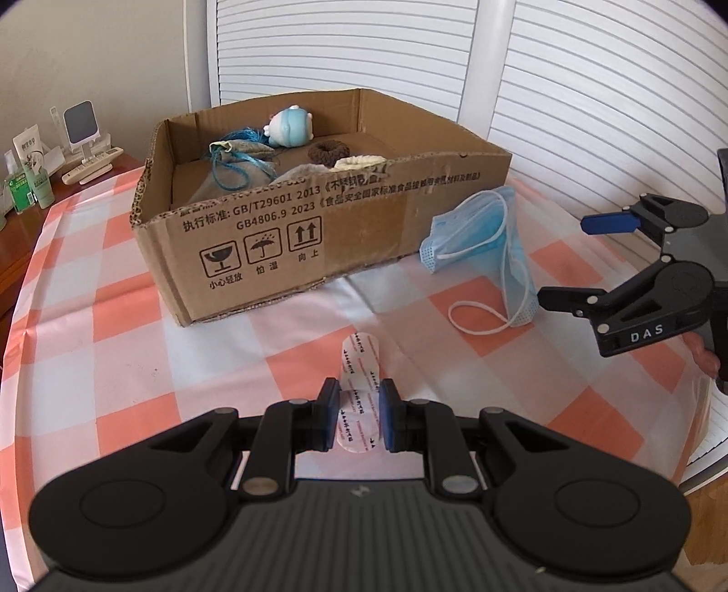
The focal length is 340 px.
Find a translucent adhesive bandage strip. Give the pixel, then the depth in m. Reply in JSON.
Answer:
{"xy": [359, 364], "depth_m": 0.178}

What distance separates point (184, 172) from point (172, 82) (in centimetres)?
68.5

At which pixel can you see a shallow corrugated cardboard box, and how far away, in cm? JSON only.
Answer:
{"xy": [318, 228], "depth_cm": 18.5}

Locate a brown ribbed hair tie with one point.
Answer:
(328, 151)

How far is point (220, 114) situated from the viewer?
309 millimetres

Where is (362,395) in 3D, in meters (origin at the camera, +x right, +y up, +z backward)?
(0.002, -0.044, -0.163)

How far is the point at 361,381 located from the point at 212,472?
4.32 inches

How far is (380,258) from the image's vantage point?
0.743ft

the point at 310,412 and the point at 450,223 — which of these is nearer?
the point at 310,412

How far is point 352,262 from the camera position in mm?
218

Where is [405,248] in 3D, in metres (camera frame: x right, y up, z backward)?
(0.032, 0.040, -0.233)

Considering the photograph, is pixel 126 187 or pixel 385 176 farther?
pixel 126 187

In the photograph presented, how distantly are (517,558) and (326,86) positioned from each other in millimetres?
720

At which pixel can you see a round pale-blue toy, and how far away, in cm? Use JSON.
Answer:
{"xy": [289, 128], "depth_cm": 32.1}

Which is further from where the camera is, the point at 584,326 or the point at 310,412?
the point at 584,326

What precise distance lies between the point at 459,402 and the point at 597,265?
21.3cm

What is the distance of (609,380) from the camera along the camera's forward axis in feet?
0.580

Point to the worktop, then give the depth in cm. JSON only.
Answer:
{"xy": [113, 328], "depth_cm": 18.3}

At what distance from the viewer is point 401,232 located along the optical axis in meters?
0.219

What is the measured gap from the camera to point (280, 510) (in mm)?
51

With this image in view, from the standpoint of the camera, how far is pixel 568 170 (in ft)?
1.229

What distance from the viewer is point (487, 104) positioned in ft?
1.281
